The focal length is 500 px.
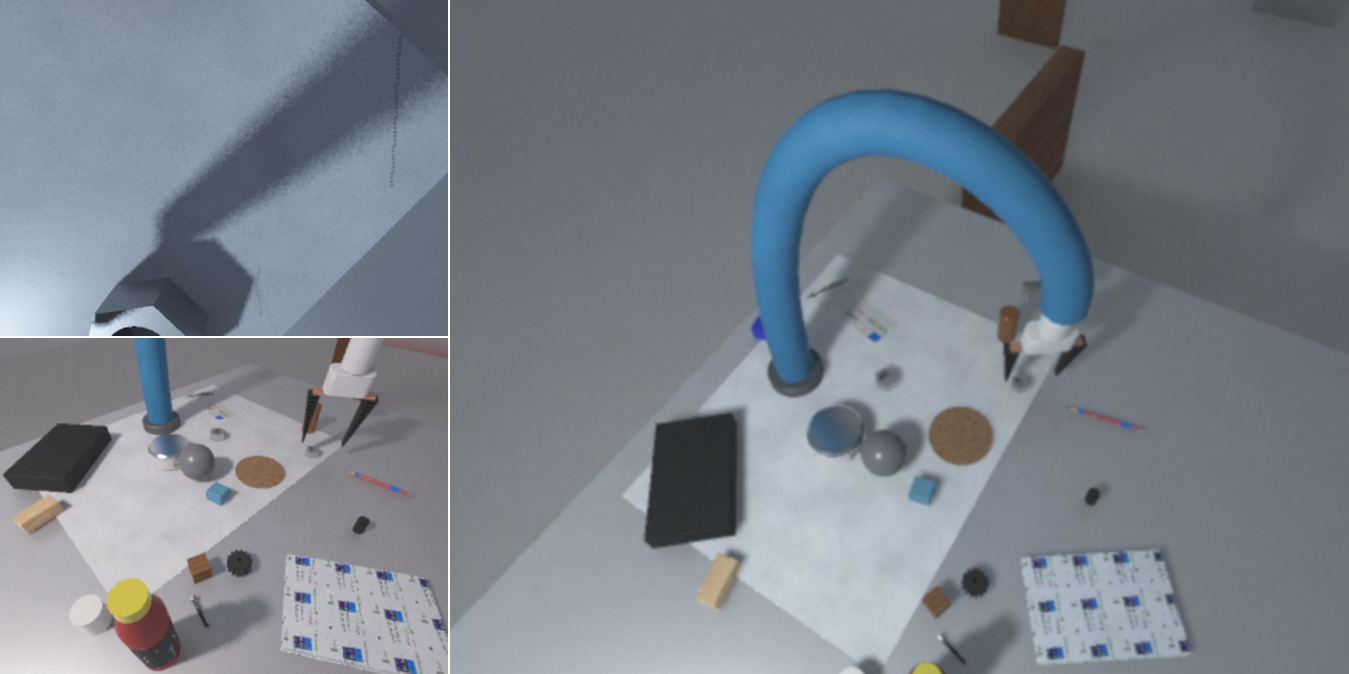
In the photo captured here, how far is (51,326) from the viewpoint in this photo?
143 mm

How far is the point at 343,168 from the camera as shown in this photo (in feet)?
0.38

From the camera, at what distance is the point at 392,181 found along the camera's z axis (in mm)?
113

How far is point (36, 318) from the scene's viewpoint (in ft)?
0.47

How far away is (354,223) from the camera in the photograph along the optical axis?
11.8cm
